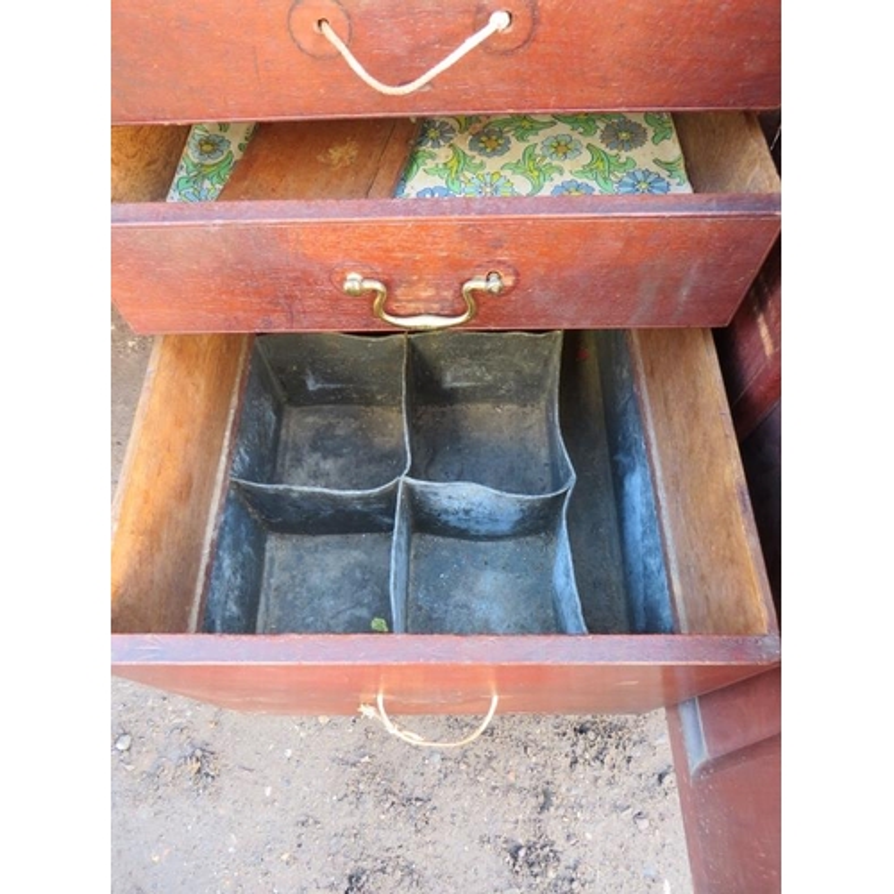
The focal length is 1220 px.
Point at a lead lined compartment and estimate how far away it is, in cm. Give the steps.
Position in the image: (437, 505)
Opposite edges: (226, 497), (651, 483)
Span in the image = sqrt((651 - 226)**2 + (497 - 483)**2) = 425 px
Actual span ~ 29.2 cm
Distance from the camera = focal length * actual span / span in the image = 1220 * 29.2 / 425 = 83.8 cm
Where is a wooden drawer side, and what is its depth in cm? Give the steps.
Position in the image: (172, 480)
Opposite edges: (143, 630), (204, 337)
Span in the image = sqrt((204 - 143)**2 + (630 - 337)**2) = 299 px
Actual span ~ 18.3 cm
Distance from the camera = focal length * actual span / span in the image = 1220 * 18.3 / 299 = 74.7 cm
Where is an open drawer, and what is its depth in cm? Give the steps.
Position in the image: (435, 522)
Opposite edges: (118, 522), (751, 528)
Span in the image = sqrt((751 - 118)**2 + (528 - 522)**2) = 633 px
Actual span ~ 41.8 cm
Distance from the camera = focal length * actual span / span in the image = 1220 * 41.8 / 633 = 80.6 cm
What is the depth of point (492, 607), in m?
0.82
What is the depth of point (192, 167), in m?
0.74
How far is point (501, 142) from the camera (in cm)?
71.8
